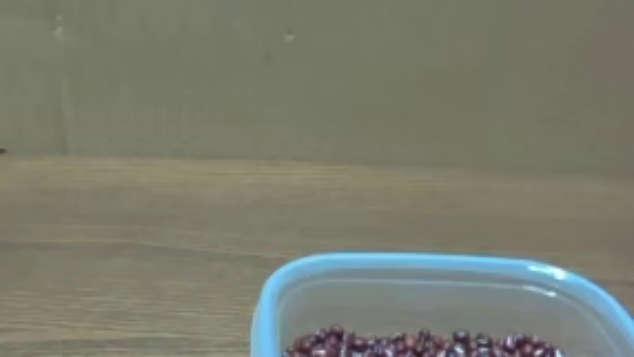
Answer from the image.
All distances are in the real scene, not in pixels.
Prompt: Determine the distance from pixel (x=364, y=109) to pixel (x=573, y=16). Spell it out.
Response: seven inches

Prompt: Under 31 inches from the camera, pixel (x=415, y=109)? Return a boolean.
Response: true

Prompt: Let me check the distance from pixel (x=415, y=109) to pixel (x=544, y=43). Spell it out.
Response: four inches

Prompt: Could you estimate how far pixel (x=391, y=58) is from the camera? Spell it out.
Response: twenty-four inches

